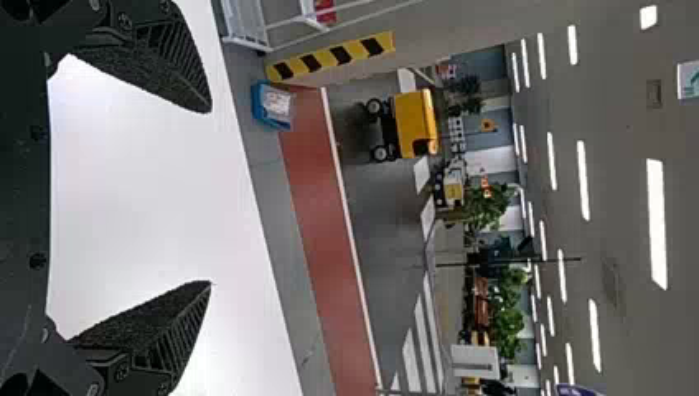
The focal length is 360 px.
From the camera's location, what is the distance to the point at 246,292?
1.799 ft

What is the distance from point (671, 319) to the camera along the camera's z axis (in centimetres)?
340.3

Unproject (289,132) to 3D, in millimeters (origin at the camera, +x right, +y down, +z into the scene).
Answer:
(-408, -430, 2416)

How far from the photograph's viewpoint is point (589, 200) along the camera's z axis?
5481mm

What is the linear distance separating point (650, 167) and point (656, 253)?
838 mm

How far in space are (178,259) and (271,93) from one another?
1752 mm

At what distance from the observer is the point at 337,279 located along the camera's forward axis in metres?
2.855

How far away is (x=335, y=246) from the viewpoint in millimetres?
2892

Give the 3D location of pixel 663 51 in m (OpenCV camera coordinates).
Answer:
(2.603, -1.199, 2.934)

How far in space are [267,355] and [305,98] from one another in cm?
238.7

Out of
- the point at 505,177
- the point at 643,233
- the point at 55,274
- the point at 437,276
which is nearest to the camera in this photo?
the point at 55,274

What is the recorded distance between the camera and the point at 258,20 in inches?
79.60

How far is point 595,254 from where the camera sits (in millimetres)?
5523

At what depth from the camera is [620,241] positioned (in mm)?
4451

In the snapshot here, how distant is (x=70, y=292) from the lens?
1.061 feet

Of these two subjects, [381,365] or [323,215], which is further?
[381,365]

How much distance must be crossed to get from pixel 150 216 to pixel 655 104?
13.520 ft

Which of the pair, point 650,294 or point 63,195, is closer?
point 63,195

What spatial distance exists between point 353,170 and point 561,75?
492.0 cm

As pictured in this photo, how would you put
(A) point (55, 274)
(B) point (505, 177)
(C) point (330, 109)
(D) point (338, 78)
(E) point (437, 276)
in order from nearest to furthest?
(A) point (55, 274), (D) point (338, 78), (C) point (330, 109), (E) point (437, 276), (B) point (505, 177)

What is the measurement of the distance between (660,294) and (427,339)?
10.526 feet

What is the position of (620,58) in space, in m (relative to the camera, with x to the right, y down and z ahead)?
(2.881, -1.466, 3.754)
